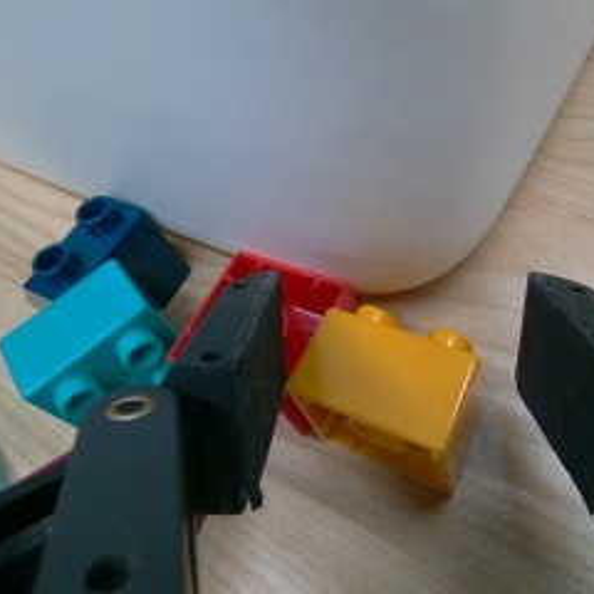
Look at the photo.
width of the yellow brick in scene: 3 cm.
